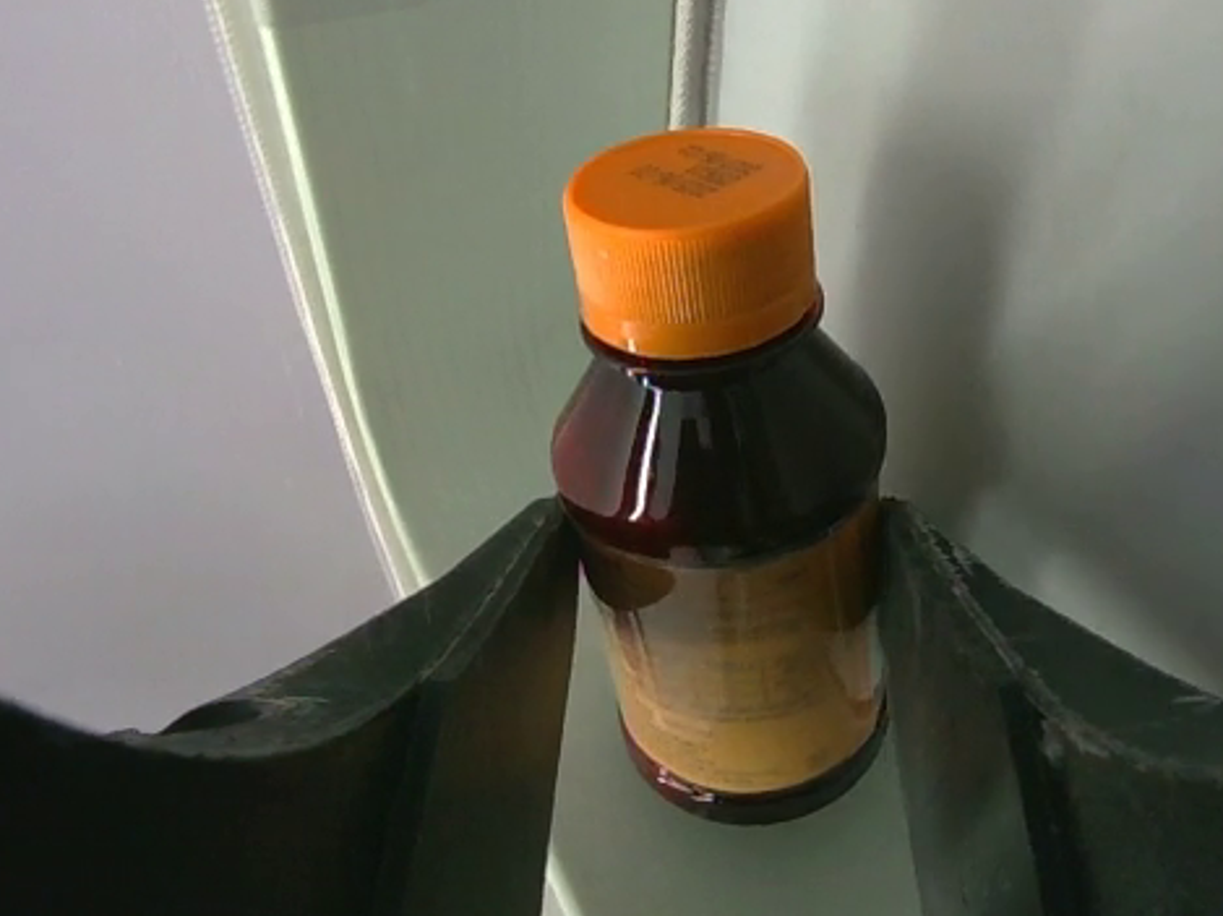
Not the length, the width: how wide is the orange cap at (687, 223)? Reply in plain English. The orange cap at (687, 223) is approximately 2.7 cm in width.
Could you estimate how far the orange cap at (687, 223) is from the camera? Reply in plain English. Judging by eye, the orange cap at (687, 223) is 10.9 cm from the camera.
